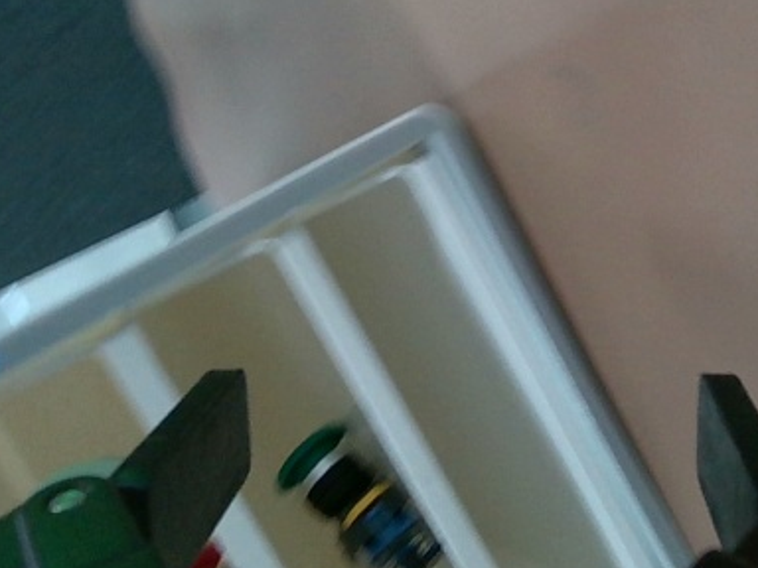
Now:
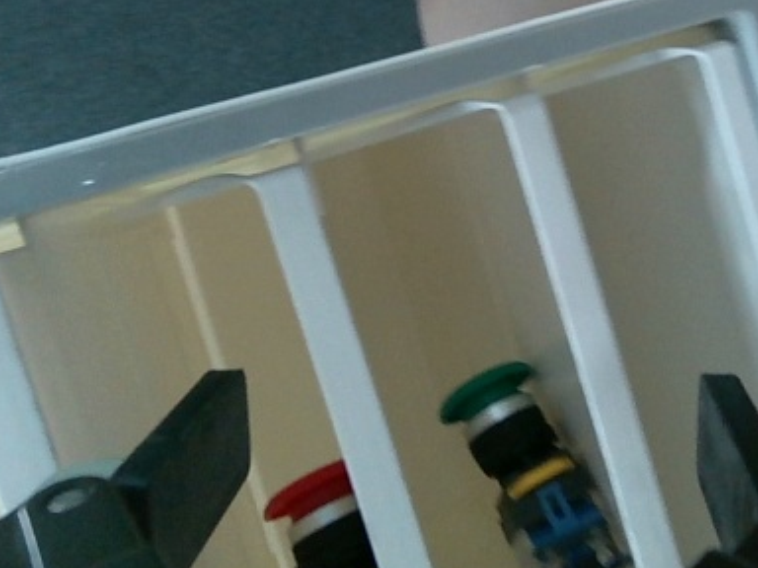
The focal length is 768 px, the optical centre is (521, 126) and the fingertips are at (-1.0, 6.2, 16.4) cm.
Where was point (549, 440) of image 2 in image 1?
[371, 474]
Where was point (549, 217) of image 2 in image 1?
[329, 312]
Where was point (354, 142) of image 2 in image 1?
[166, 294]
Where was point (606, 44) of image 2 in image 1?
[345, 179]
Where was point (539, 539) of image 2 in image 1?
[374, 549]
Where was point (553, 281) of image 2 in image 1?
[342, 358]
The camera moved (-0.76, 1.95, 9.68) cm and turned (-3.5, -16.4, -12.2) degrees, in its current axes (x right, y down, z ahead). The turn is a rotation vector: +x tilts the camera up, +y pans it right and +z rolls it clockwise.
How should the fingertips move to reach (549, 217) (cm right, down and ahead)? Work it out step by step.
Same point in image 1: (329, 312)
Lens distortion: small, but the parallax is too slight for a reliable depth
Depth ≈ 21.4 cm
Right of the camera = (x - centre x) · depth / focal length = (549 - 521) · 21.4 / 768 = 0.8 cm
Down from the camera = (y - centre y) · depth / focal length = (217 - 126) · 21.4 / 768 = 2.5 cm
From the fingertips = (right, down, depth) - fingertips = (0.8, 2.5, 21.4) - (-1.0, 6.2, 16.4) = (1.8, -3.7, 5.0) cm
Would closing now pinch that exact spot? no
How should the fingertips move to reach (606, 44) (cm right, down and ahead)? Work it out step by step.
Same point in image 1: (345, 179)
Lens distortion: small
Corrected for the turn = (345, 179) rotated by (3.5, 16.4, 12.2) degrees = (564, 117)
Parallax in y = 117 - 44 = 73 px
Pixels from centre = 117 - 126 = -9 px
Depth = (focal length · move down - pixels from centre · move ahead) / parallax = (768 · 1.95 - (-9) · 9.68) / 73 = (1497.6 - (-87.12)) / 73 = 1584.72 / 73 = 21.7 cm
Right of the camera = (x - centre x) · depth / focal length = (606 - 521) · 21.7 / 768 = 2.4 cm
Down from the camera = (y - centre y) · depth / focal length = (44 - 126) · 21.7 / 768 = -2.3 cm
From the fingertips = (right, down, depth) - fingertips = (2.4, -2.3, 21.7) - (-1.0, 6.2, 16.4) = (3.4, -8.5, 5.3) cm
Would closing now pinch that exact spot? no
